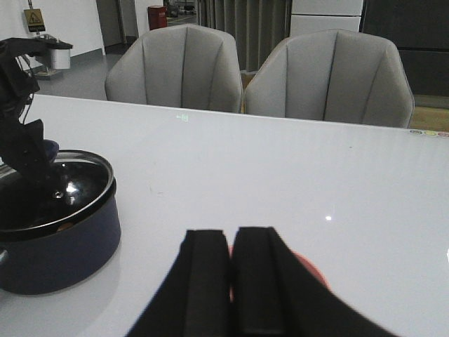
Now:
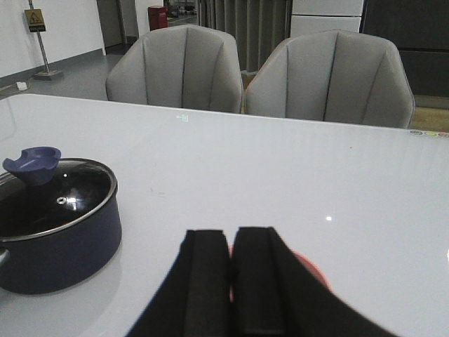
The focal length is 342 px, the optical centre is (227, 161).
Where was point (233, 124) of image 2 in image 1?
[232, 124]
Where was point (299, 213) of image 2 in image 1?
[298, 213]
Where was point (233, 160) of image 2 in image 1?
[233, 160]
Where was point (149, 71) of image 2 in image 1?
[148, 70]
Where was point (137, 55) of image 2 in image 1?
[136, 54]
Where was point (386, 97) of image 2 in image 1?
[386, 97]
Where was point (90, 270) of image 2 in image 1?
[89, 270]
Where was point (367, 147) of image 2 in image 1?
[367, 147]
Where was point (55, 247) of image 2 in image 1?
[54, 247]
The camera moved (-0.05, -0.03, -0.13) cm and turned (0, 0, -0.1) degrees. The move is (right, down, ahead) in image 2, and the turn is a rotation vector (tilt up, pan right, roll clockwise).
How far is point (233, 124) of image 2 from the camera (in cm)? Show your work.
Match in image 1: (232, 124)
Lens distortion: small
With the camera's turn undone = (232, 124) rotated by (0, 0, 0.1) degrees = (232, 124)
Parallax in x = 232 - 233 = -1 px, too small to triangulate
Depth ≈ 80.6 cm
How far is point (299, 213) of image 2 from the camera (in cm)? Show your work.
Match in image 1: (298, 213)
Lens distortion: small
With the camera's turn undone = (298, 213) rotated by (0, 0, 0.1) degrees = (298, 213)
Parallax in x = 298 - 299 = -1 px, too small to triangulate
Depth ≈ 50.6 cm
